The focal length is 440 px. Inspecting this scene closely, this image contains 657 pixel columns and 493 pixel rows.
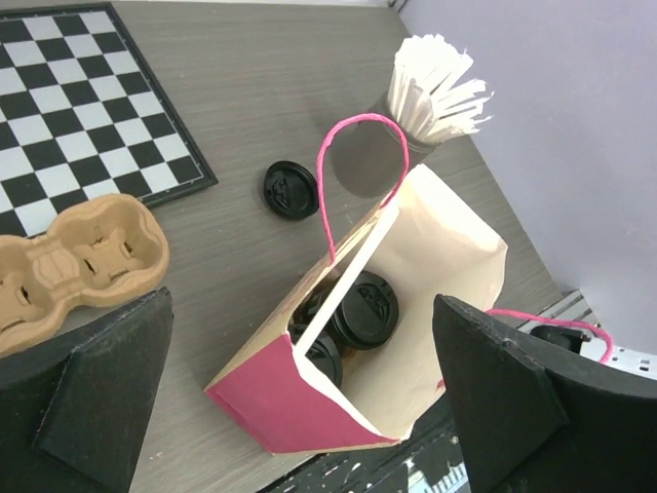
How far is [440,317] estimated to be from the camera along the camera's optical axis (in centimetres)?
14.3

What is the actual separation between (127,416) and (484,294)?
0.33 m

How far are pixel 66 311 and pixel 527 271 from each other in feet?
2.45

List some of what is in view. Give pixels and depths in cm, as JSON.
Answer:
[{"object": "lidded cup", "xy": [366, 308], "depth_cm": 49.5}]

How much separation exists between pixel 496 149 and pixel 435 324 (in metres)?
0.86

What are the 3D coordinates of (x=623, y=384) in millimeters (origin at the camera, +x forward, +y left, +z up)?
(75, -49, -23)

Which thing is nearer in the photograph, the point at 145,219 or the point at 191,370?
the point at 145,219

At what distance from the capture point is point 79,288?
41.3 cm

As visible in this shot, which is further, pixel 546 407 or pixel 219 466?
pixel 219 466

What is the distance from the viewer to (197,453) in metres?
0.47

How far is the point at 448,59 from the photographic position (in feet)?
1.95

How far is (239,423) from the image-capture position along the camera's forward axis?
0.49m

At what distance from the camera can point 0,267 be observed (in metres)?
0.41

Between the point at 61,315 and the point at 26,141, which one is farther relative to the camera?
the point at 26,141

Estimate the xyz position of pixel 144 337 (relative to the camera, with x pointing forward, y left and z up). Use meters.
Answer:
(0.122, 0.052, -0.025)

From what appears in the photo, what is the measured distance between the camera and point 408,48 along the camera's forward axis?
0.55 meters

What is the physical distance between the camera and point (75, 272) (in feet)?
1.35
